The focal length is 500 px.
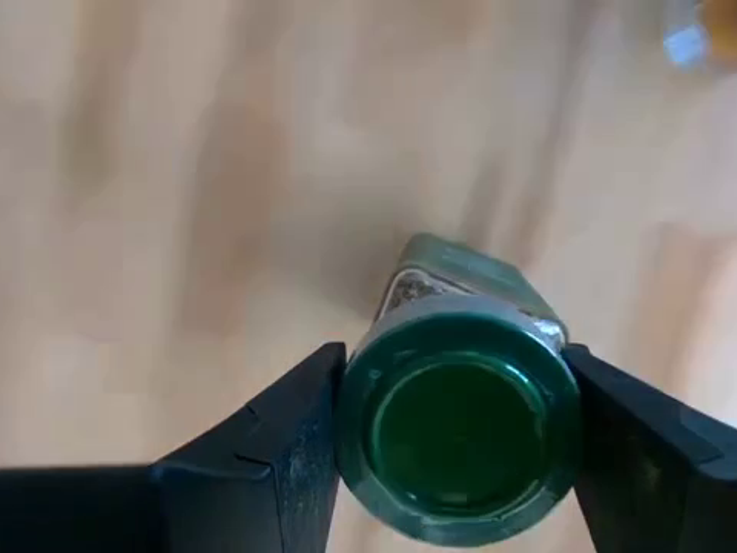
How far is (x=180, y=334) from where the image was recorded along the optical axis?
0.191 meters

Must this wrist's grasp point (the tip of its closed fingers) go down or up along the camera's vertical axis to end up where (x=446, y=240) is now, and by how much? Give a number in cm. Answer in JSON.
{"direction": "up", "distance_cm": 3.3}

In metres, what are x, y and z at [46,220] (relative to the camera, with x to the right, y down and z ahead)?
(-0.113, -0.020, 0.184)

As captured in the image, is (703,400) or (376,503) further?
(703,400)

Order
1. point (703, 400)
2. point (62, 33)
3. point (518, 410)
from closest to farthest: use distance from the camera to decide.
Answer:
point (518, 410) → point (62, 33) → point (703, 400)

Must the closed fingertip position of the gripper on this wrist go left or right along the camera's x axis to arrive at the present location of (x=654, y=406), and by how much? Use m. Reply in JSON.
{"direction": "right", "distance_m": 0.024}

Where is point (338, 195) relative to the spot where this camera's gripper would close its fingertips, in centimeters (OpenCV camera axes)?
(-2.9, -4.9, 7.5)

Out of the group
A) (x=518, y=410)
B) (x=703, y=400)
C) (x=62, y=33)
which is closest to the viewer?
(x=518, y=410)

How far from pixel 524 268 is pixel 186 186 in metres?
0.128

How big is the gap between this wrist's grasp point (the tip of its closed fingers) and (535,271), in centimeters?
9.5

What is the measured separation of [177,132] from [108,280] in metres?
0.059

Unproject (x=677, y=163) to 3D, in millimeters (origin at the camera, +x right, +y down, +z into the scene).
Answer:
(118, -43, 182)

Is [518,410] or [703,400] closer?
[518,410]

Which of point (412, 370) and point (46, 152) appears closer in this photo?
point (412, 370)

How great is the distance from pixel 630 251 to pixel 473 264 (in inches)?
2.70

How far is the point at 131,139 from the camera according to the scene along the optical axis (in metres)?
0.179

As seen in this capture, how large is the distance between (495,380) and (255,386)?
13.5cm

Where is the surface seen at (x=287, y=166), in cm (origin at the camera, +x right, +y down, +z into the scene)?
(-2.8, -3.9, 18.1)

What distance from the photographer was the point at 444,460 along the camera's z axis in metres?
0.082

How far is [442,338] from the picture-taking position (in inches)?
3.15

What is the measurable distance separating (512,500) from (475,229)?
0.118 metres

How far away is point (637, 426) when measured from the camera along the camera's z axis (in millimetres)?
67

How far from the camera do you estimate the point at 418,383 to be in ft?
0.261

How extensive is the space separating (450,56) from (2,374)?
0.659ft

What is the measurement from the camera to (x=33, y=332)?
0.623 ft

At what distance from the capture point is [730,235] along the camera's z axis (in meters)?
0.186

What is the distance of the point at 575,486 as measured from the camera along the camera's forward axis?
0.281 feet
